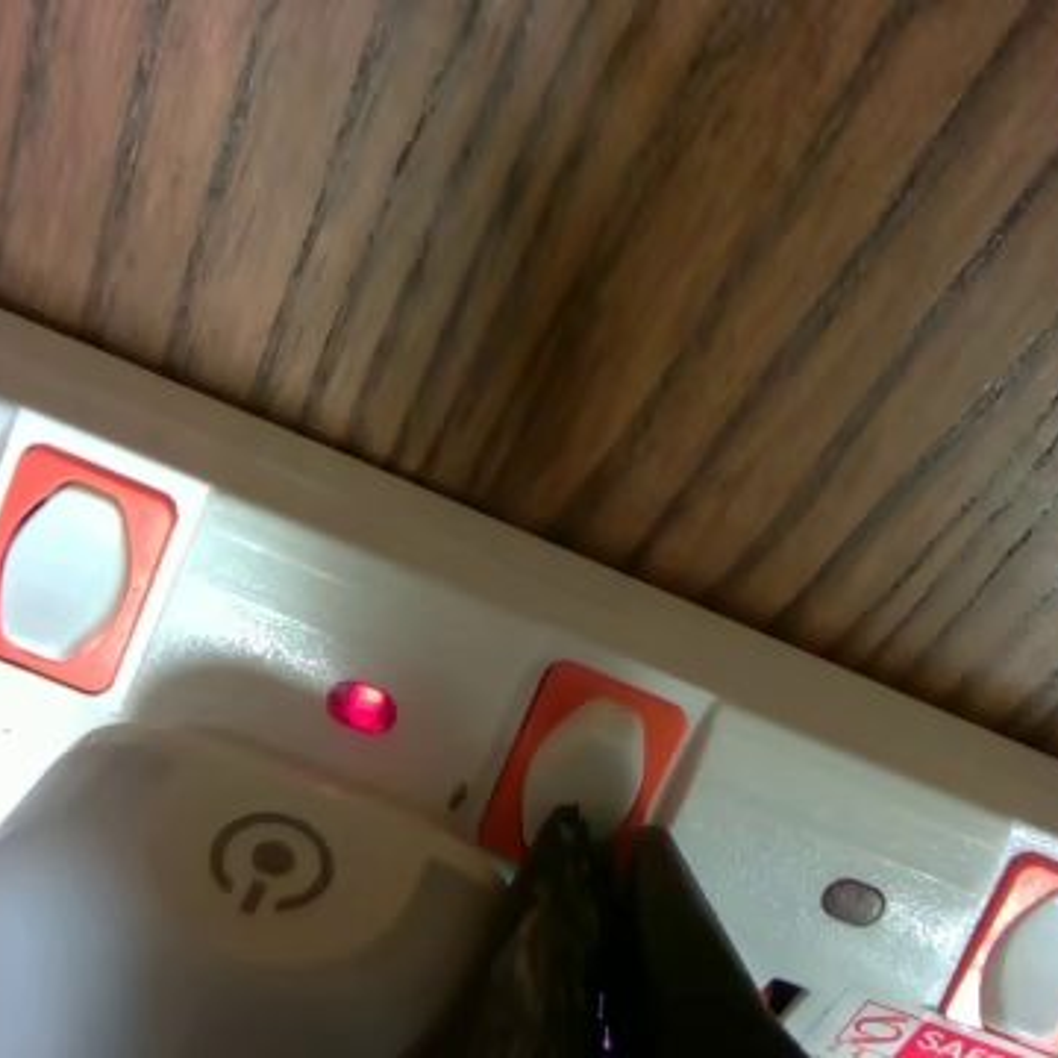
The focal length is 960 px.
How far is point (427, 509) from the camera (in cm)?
10.5
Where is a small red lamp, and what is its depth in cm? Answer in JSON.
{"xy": [365, 709], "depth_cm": 9.7}
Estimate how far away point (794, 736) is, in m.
0.100
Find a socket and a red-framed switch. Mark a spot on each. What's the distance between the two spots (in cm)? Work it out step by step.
Socket: pixel (871, 794), depth ≈ 10.0 cm
Red-framed switch: pixel (586, 771), depth ≈ 9.9 cm
Difference across the image ≈ 3.0 cm
Depth difference = 10.0 − 9.9 = 0.1 cm
Total distance = √(difference across the image² + depth difference²) = √(3.0² + 0.1²) = 3.0 cm
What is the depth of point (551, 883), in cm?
7.9
